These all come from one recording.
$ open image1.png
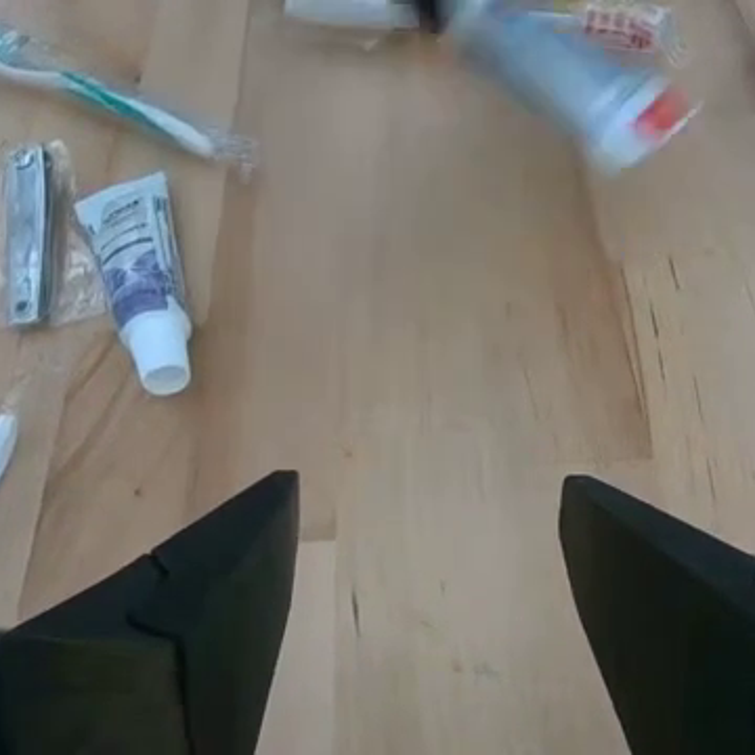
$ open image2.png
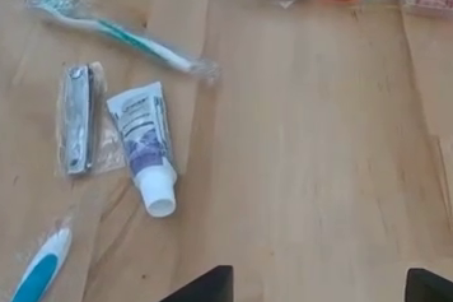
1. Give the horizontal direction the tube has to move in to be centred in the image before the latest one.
right
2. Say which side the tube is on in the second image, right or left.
left
